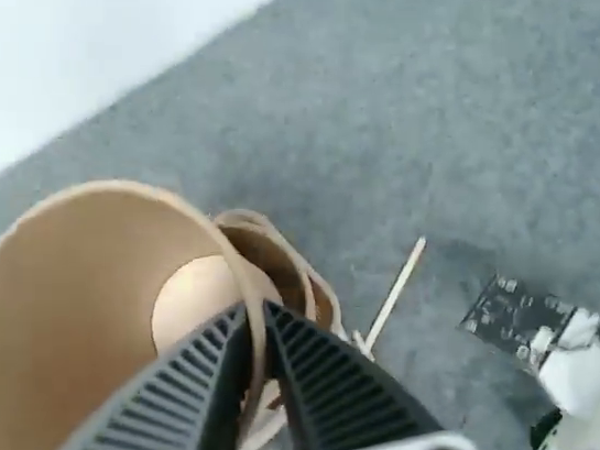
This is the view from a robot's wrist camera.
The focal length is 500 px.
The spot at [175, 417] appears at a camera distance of 3 inches.
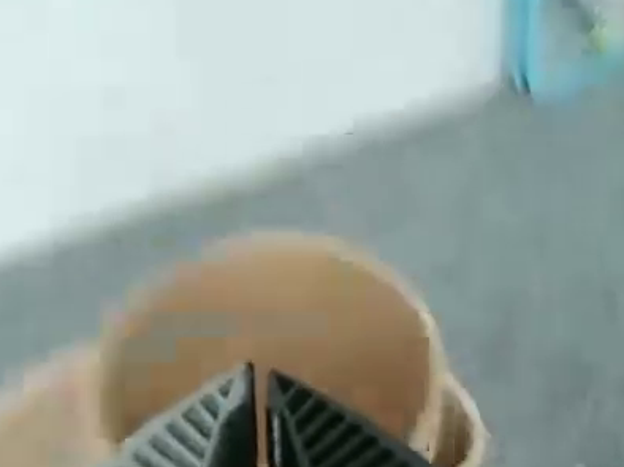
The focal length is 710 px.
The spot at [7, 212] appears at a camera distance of 17 inches.
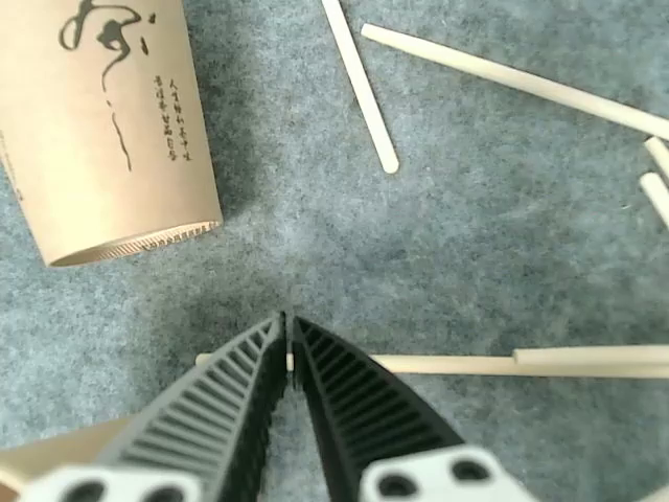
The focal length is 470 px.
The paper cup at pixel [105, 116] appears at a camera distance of 4 inches.
